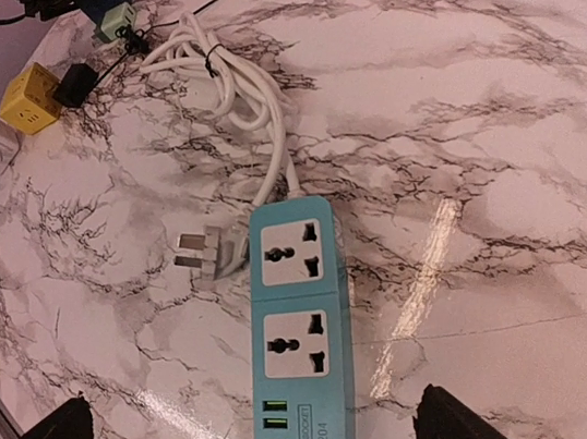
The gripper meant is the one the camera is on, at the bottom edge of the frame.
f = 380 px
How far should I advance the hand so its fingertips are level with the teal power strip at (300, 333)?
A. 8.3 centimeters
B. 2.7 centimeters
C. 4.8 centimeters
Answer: A
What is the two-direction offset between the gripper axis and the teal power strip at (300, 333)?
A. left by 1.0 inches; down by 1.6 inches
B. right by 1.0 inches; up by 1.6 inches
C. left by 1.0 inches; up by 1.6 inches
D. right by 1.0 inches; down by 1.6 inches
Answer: D
